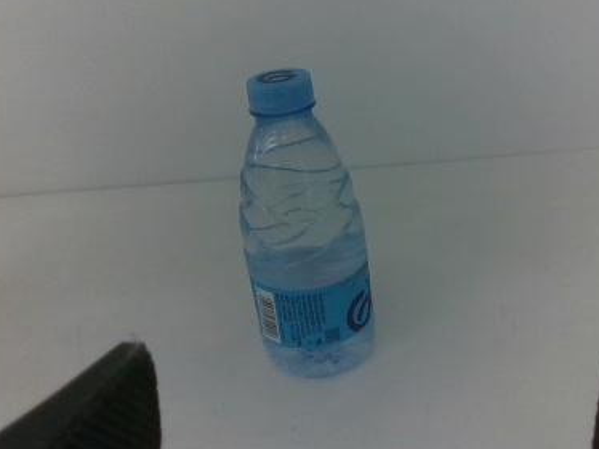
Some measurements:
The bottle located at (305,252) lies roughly 9.4 inches from the fingertips.
